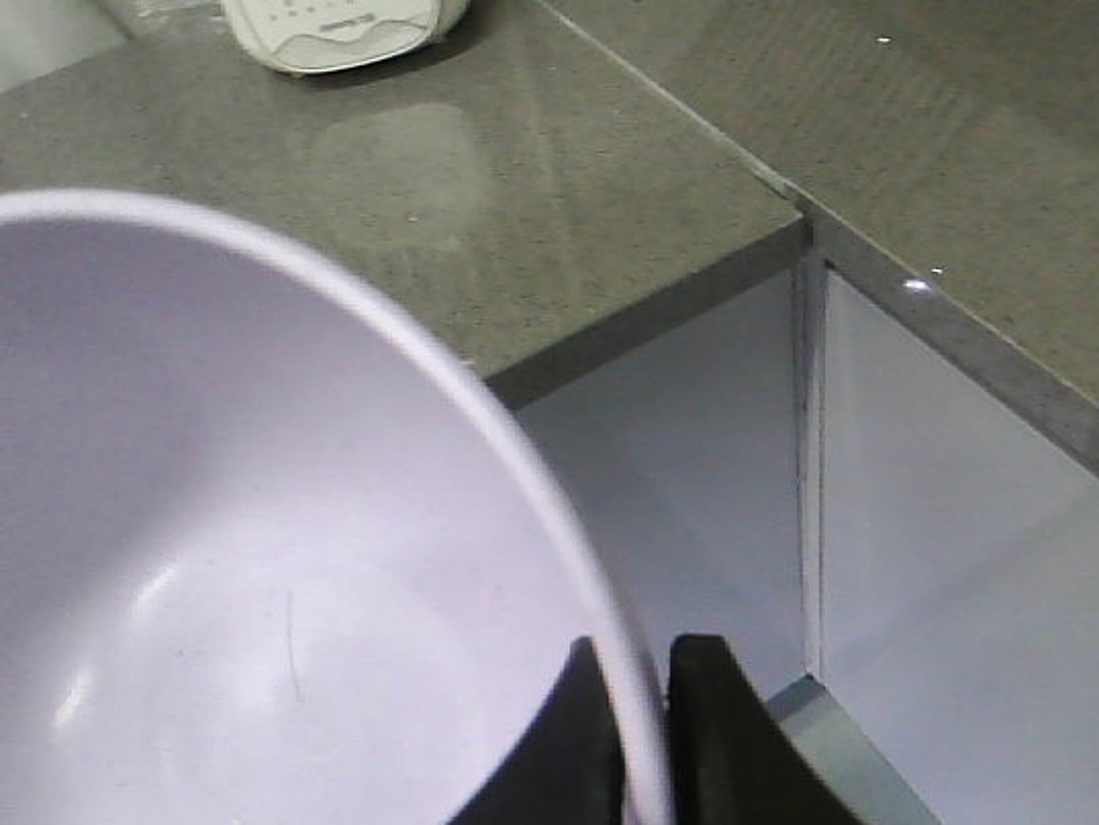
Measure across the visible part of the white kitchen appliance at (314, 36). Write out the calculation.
Physical size ≈ 15.8 cm
Endpoints: (237, 36), (440, 36)
Apparent size = 440 − 237 = 203 px
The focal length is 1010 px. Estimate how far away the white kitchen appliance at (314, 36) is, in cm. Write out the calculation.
Depth = focal length × physical size ÷ apparent size = 1010 × 15.8 ÷ 203 = 78.6 cm
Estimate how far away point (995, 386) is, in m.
0.576
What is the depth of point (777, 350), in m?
0.751
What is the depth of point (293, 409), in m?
0.146
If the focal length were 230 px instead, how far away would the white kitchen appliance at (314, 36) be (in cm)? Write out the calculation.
Depth = focal length × physical size ÷ apparent size = 230 × 15.8 ÷ 203 = 17.9 cm
